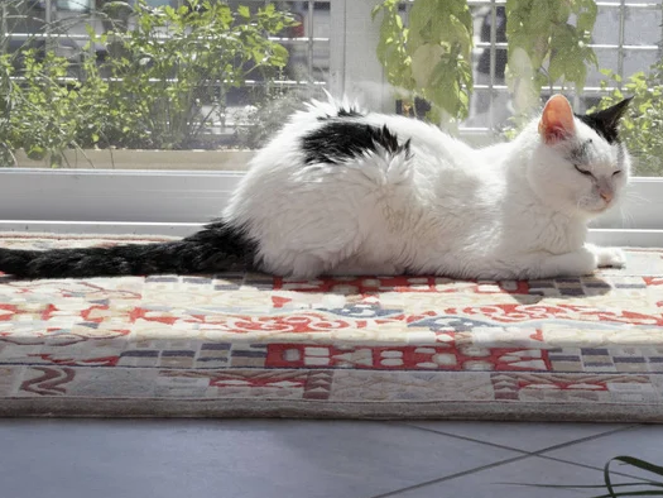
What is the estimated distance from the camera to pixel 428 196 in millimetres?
2826

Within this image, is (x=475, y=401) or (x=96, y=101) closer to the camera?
(x=475, y=401)

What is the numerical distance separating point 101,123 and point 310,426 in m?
2.04

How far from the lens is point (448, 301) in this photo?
2.54 m

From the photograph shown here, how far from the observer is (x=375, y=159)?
9.05ft

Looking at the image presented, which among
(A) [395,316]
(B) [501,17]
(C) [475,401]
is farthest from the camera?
(B) [501,17]

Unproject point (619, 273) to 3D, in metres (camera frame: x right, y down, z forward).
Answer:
(0.80, 0.07, 2.90)

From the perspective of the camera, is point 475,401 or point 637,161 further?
point 637,161

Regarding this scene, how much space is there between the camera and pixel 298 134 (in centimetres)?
284

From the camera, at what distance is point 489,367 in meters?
1.97

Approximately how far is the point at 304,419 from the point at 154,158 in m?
1.95

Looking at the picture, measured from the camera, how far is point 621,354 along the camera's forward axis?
6.72ft

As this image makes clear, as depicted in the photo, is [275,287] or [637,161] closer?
[275,287]

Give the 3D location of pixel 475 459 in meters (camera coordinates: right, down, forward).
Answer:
(0.22, 0.32, 1.58)

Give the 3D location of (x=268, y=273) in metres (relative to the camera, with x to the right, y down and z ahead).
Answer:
(-0.17, 0.07, 2.87)

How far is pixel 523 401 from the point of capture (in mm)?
1765

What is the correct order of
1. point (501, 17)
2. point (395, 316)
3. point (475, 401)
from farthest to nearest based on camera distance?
point (501, 17) > point (395, 316) > point (475, 401)

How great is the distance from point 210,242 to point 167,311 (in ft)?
1.55

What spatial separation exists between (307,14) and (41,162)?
1.02m

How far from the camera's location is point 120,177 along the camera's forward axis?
3.50 meters

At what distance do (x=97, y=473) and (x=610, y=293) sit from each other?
5.07ft

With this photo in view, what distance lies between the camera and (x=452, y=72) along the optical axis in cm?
334

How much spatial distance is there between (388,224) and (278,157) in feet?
1.14
